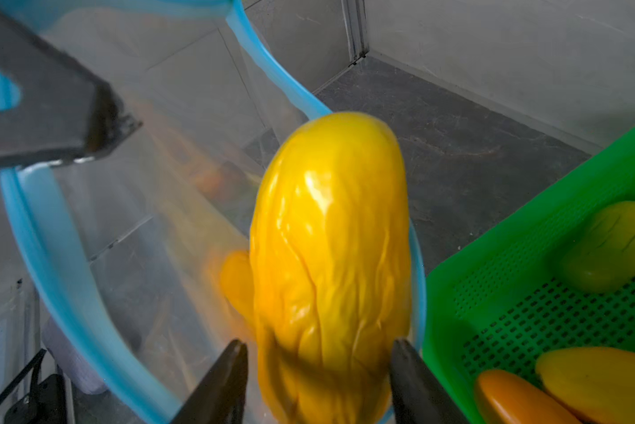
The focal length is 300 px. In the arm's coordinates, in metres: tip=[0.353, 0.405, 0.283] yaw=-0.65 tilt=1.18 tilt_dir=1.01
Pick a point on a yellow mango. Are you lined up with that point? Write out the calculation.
Yellow mango: pixel (327, 261)
Spot straight below the gripper: (325, 352)
Offset right in the image: about 0.007 m
Offset up in the image: about 0.014 m
Image right, in the arm's axes = (cos(yaw), sin(yaw)) = (cos(-0.65), sin(-0.65)) = (0.796, -0.605)
Image up, in the arm's axes = (-sin(yaw), cos(yaw)) = (0.605, 0.796)
Move = offset right * image right + offset up * image up = 0.007 * (0.796, -0.605) + 0.014 * (0.605, 0.796) = (0.014, 0.007) m
Goal = tip + move = (0.353, 0.405) + (0.014, 0.007) = (0.367, 0.412) m
Distance to move = sqrt(0.014^2 + 0.007^2) = 0.016 m
Lined up (within 0.02 m)? 0.016 < 0.02, so yes
